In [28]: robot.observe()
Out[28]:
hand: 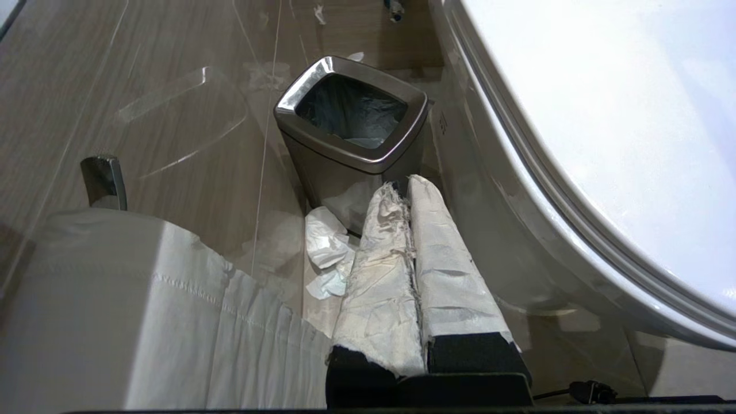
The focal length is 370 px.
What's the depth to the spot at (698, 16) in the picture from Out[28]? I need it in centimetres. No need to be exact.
39

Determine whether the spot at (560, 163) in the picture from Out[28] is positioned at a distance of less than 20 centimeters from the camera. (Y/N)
N.

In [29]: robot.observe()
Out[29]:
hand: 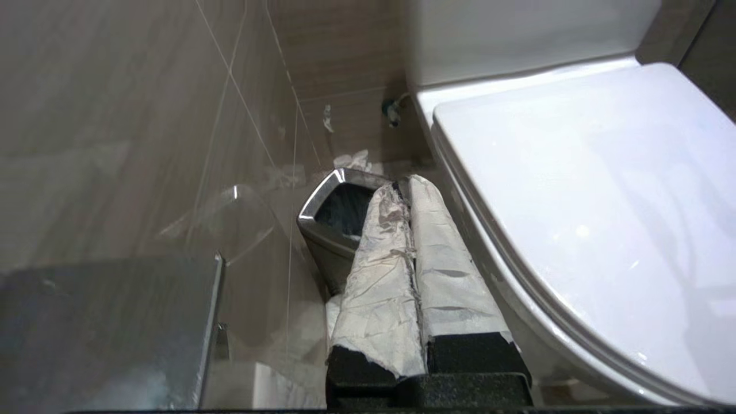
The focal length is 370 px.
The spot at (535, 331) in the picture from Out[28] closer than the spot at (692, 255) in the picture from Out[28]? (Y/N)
N.

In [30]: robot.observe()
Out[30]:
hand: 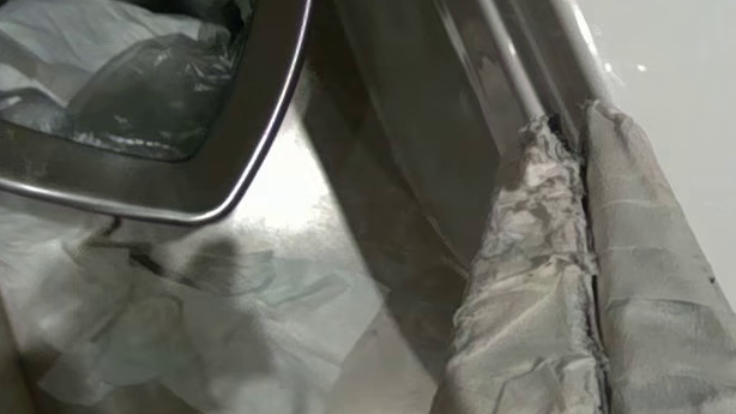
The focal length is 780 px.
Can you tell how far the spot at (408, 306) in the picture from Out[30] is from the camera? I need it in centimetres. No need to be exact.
68

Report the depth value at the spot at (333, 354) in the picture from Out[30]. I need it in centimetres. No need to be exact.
66

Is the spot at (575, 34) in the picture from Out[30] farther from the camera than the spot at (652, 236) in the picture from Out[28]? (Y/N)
N.

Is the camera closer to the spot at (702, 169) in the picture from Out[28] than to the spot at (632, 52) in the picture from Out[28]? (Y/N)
Y.

